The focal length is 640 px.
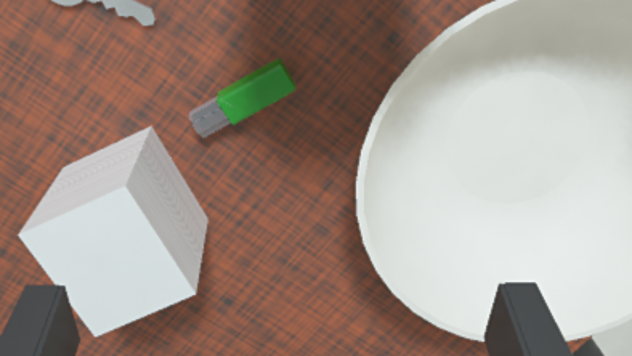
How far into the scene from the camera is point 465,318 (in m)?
0.291

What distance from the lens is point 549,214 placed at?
31.3 centimetres

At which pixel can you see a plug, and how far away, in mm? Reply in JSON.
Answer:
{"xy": [243, 98], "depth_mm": 269}

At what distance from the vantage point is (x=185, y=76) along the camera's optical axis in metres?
0.275

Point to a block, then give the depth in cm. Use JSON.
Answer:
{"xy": [119, 233], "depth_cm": 24.0}

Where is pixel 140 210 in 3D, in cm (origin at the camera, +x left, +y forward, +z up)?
(6.5, 23.7, -1.2)

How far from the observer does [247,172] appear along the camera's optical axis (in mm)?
298

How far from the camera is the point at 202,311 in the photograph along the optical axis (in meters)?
0.331

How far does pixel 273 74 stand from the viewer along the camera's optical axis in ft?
0.869

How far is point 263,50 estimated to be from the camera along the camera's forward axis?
273 mm

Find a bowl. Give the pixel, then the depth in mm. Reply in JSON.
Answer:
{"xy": [560, 156], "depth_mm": 301}

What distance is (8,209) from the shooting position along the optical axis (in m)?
0.297
